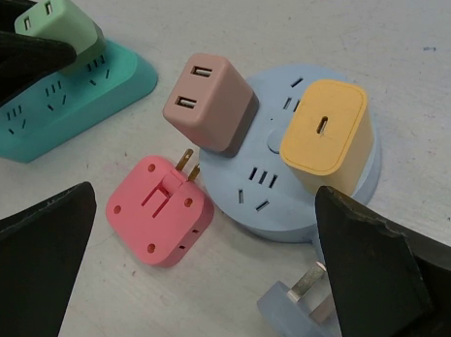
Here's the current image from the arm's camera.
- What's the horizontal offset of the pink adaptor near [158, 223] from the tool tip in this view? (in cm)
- left by 3.2 cm
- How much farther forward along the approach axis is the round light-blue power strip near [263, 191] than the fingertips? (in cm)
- ~3.1 cm
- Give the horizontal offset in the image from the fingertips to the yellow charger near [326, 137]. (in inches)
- right by 1.9 in
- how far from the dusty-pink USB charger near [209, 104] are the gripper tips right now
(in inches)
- ~2.1 in
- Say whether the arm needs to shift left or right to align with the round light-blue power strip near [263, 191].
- right
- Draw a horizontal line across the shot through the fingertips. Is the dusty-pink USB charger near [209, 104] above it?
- yes
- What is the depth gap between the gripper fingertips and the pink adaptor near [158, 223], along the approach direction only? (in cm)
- ~3.3 cm
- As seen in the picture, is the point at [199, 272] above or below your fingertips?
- below
